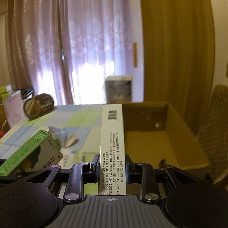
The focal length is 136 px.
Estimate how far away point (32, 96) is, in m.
1.62
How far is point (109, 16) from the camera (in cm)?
116.9
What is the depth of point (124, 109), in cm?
50.8
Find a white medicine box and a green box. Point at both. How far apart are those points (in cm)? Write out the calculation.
White medicine box: pixel (113, 143), depth ≈ 13.1 cm
Green box: pixel (30, 154), depth ≈ 16.7 cm
Offset in the image plane ≈ 11.9 cm
Depth offset = 16.7 - 13.1 = 3.6 cm
Total distance = √(offset in the image plane² + depth offset²) = √(11.9² + 3.6²) = 12.4 cm
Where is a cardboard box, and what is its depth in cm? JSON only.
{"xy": [157, 139], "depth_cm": 50.0}
